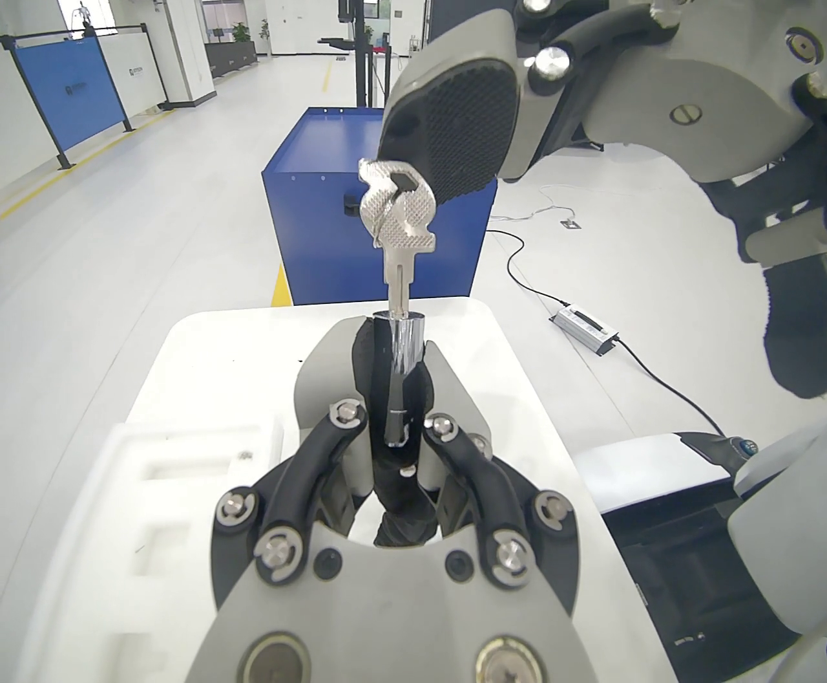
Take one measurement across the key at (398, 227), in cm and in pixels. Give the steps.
Actual span ≈ 5.4 cm
Edge pixels: (396, 162), (401, 318)
Apparent span = √((401 − 396)² + (318 − 162)²) = 156 px
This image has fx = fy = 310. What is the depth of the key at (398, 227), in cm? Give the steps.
Depth = focal length × actual span ÷ apparent span = 310 × 5.4 ÷ 156 = 10.7 cm
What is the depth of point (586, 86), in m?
0.084
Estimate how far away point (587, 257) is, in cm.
202.5
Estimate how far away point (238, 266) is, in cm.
175.8
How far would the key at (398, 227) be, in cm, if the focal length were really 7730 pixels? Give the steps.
Depth = focal length × actual span ÷ apparent span = 7730 × 5.4 ÷ 156 = 267.6 cm
